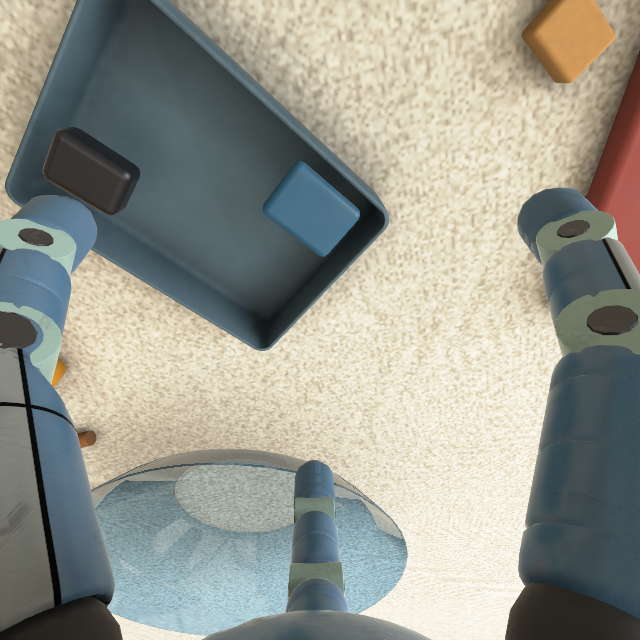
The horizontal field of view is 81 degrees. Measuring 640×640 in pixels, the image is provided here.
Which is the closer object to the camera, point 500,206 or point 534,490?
point 534,490

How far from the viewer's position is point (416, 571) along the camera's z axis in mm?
589

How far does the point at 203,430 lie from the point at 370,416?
178 millimetres

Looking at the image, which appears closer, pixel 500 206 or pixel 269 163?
pixel 269 163

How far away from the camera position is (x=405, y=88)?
235 mm

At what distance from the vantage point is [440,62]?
0.23 metres

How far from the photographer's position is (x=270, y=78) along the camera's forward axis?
0.756ft

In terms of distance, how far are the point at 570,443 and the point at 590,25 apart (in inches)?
10.24

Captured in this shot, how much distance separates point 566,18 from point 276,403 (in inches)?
13.91

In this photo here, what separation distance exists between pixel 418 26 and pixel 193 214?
0.603 ft

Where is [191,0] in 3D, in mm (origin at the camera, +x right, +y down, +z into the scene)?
(-72, -178, 209)

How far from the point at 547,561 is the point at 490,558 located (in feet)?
2.18

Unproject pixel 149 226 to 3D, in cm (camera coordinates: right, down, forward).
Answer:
(-12.5, -6.8, 27.5)

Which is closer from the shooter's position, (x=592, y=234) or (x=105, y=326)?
(x=592, y=234)

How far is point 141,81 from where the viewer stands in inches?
8.92

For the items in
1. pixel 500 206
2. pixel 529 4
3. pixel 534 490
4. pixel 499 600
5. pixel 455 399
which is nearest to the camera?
pixel 534 490

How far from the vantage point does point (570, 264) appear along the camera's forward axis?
0.08 meters

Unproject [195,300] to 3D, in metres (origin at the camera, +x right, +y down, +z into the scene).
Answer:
(-0.091, -0.014, 0.274)

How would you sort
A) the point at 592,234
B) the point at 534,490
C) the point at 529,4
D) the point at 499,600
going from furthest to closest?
the point at 499,600
the point at 529,4
the point at 592,234
the point at 534,490

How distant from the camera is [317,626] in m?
0.03

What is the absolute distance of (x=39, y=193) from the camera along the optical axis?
0.24 meters

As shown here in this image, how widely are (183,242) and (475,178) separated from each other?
0.22 m

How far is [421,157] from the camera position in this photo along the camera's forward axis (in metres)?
0.26
